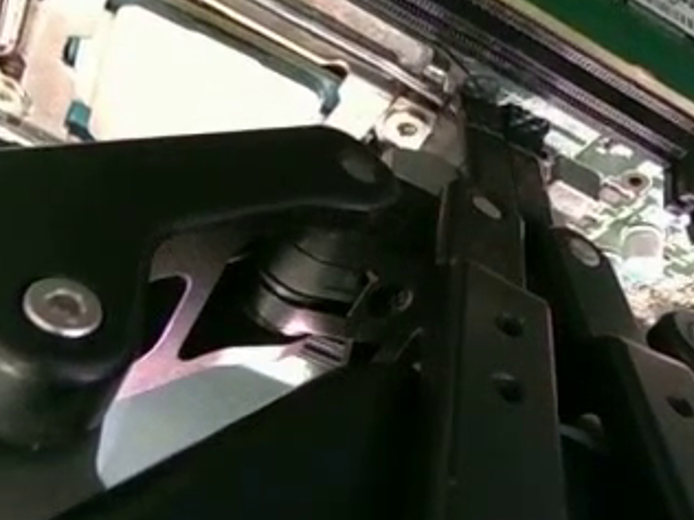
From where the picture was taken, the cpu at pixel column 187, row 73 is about 156 mm away.
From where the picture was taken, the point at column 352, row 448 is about 77 mm away.
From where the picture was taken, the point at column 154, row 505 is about 65 mm away.
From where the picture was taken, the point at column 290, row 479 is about 72 mm away.
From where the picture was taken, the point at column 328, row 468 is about 74 mm away.
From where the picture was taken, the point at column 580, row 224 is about 176 mm away.
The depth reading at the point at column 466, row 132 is 138 mm.
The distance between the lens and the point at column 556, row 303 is 110 mm.
